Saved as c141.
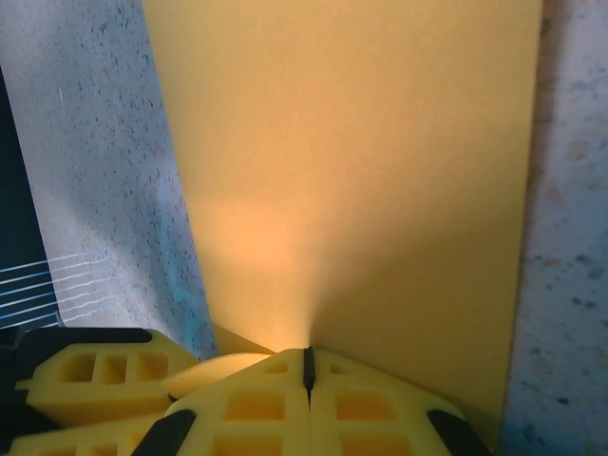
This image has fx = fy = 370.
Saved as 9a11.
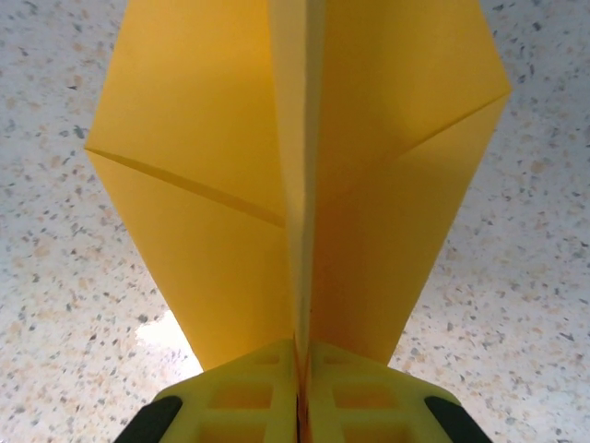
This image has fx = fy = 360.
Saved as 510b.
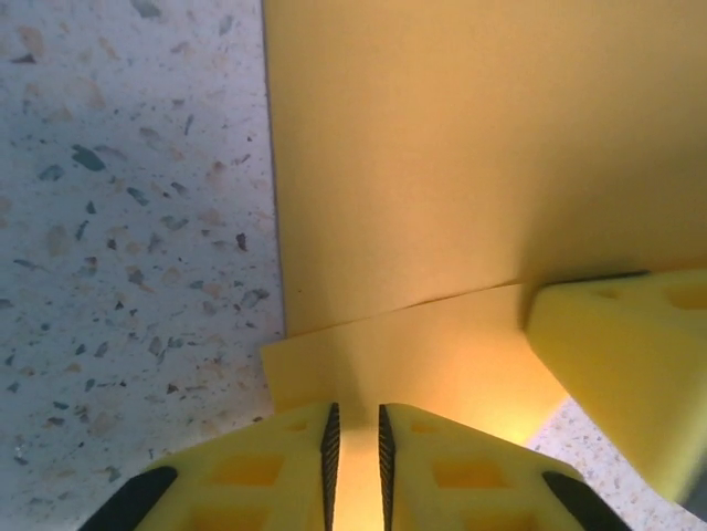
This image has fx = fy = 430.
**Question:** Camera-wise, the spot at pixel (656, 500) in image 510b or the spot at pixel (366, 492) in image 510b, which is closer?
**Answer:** The spot at pixel (366, 492) in image 510b

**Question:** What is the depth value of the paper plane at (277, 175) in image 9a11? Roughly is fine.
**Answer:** ~9 cm

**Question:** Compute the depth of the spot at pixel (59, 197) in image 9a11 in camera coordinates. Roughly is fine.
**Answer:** ~14 cm

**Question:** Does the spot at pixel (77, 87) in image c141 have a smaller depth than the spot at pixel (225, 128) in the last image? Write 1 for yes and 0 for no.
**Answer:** 0

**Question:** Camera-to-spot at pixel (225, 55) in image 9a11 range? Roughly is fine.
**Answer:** ~8 cm

